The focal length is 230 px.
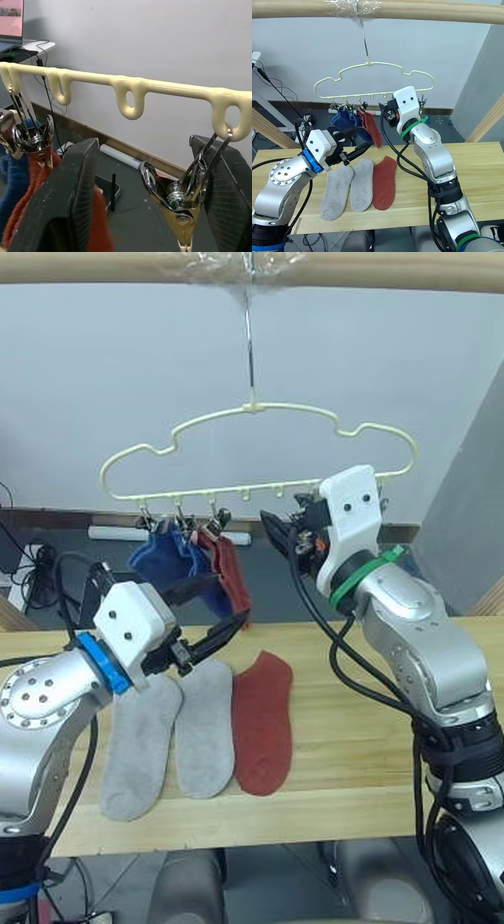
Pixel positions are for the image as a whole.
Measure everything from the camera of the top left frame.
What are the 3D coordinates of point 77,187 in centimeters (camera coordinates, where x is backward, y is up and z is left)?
(-6.9, -1.8, 1.4)

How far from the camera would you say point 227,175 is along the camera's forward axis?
2.86 inches

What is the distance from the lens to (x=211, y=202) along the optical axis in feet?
0.267

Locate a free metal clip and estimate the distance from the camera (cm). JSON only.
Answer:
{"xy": [181, 203], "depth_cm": 8.9}

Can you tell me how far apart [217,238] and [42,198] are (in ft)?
0.191

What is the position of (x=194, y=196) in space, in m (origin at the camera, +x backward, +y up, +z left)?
(-0.086, -0.026, -0.025)

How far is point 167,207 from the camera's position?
0.090 meters

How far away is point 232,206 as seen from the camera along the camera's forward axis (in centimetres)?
6.9

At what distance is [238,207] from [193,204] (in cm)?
2.3

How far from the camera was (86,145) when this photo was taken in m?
0.090

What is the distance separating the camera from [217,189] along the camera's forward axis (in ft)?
0.255

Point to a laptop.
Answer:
(2,15)

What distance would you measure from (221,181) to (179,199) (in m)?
0.019

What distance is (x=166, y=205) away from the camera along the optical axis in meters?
0.090

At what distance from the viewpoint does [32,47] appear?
100.9cm

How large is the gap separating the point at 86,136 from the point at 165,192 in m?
1.351
